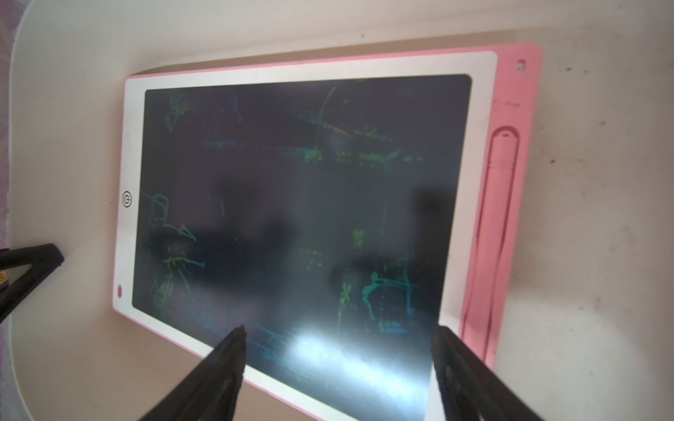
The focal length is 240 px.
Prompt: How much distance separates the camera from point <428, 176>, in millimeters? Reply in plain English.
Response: The camera is separated from point <428, 176> by 113 millimeters.

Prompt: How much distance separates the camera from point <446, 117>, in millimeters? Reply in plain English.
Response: The camera is separated from point <446, 117> by 109 millimeters.

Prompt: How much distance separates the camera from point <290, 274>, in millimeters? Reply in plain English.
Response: The camera is separated from point <290, 274> by 137 millimeters.

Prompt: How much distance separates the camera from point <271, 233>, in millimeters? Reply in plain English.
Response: The camera is separated from point <271, 233> by 140 millimeters.

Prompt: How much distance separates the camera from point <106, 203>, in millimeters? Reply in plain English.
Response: The camera is separated from point <106, 203> by 193 millimeters.

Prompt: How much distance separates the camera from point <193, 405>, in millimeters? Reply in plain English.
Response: The camera is separated from point <193, 405> by 66 millimeters.

